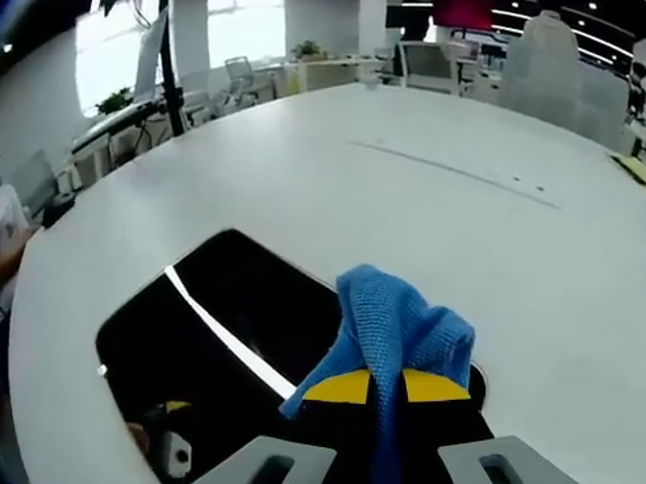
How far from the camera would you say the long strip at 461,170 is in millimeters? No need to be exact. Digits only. 299
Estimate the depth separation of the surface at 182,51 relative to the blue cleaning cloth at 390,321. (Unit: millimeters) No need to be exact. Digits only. 3240
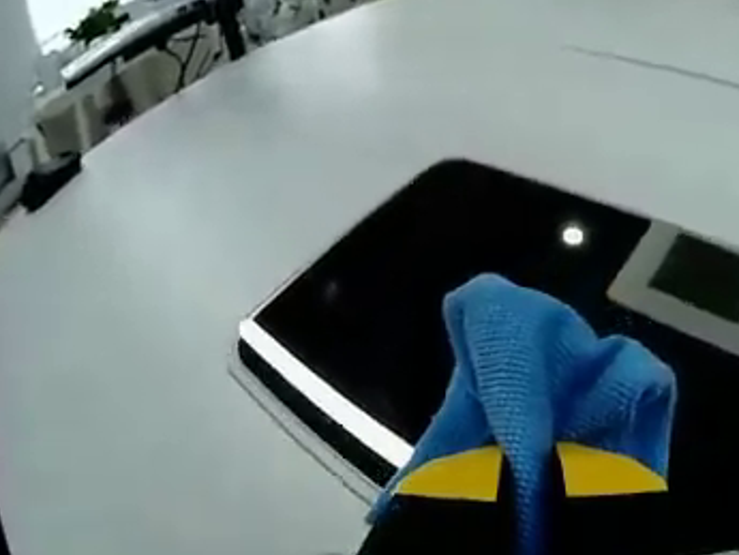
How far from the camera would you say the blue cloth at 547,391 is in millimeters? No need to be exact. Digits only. 106
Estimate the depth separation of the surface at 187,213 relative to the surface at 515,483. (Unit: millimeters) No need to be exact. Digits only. 204
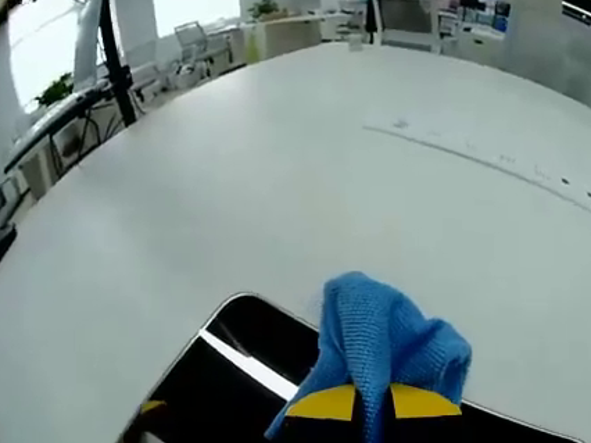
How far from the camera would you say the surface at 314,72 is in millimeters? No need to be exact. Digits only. 536
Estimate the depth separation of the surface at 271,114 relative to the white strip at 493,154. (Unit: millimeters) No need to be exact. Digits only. 124
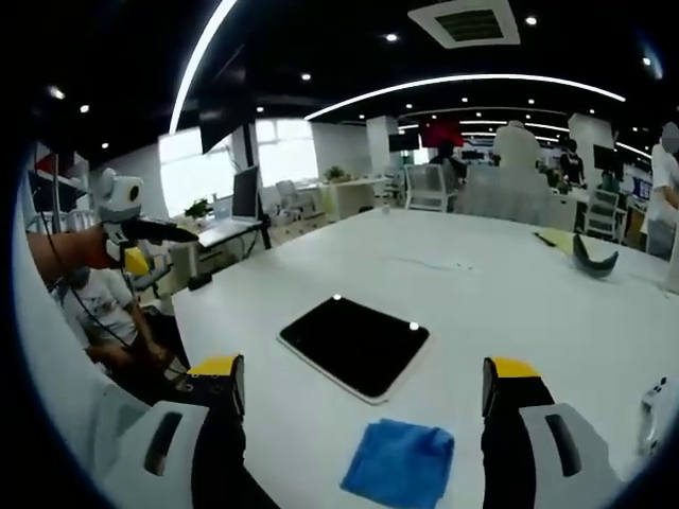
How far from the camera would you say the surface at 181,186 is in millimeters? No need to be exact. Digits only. 3264
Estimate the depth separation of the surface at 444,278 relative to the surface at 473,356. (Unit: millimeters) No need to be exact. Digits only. 223
